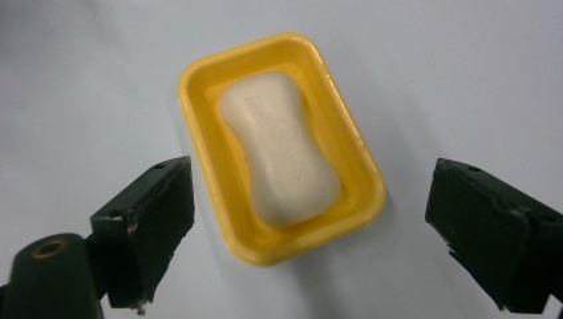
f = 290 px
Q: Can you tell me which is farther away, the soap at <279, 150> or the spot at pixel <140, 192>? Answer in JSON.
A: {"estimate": "soap at <279, 150>"}
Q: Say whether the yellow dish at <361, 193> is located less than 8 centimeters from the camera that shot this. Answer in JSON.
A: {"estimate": false}
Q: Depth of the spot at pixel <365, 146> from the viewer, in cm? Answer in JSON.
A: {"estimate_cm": 16.5}
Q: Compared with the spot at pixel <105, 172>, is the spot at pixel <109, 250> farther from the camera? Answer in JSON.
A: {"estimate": false}
